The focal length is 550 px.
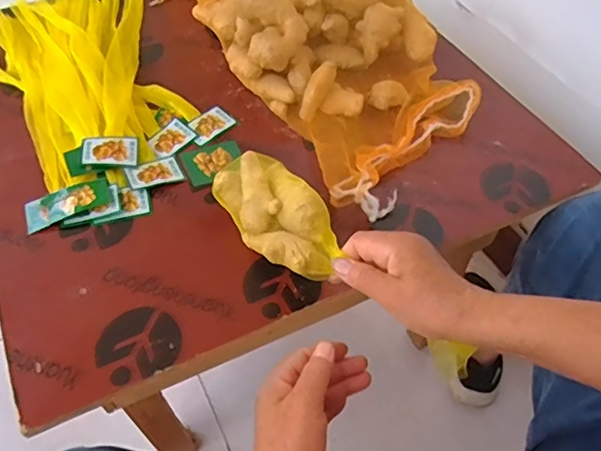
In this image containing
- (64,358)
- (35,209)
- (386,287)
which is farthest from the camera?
(35,209)

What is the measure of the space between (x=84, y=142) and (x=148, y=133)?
2.76 inches

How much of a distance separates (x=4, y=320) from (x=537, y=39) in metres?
0.767

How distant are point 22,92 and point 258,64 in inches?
11.25

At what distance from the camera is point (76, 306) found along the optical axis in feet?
1.598

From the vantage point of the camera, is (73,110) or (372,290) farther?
(73,110)

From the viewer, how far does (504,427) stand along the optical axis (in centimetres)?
87.8

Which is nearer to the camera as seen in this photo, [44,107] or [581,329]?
[581,329]

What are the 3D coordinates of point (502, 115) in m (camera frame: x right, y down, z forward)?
(0.233, -0.127, 0.633)

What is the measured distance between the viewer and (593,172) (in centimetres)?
59.0

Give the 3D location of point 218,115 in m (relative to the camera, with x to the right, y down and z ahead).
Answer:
(-0.095, -0.128, 0.635)

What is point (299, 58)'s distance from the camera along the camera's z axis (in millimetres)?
630

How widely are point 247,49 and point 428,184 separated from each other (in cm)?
25.3

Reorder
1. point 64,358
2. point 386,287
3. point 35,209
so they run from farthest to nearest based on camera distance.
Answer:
point 35,209 → point 64,358 → point 386,287

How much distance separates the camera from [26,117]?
62.2 cm

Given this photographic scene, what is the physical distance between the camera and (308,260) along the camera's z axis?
1.457 ft

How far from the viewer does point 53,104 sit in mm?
608

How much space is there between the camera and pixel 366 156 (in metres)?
0.564

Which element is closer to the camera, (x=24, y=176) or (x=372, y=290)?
(x=372, y=290)

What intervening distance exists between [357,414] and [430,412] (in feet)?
0.393

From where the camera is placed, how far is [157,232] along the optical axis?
0.538 m

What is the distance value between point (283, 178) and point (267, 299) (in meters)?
0.109

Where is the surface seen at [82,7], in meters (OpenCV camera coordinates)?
(-0.299, -0.298, 0.749)
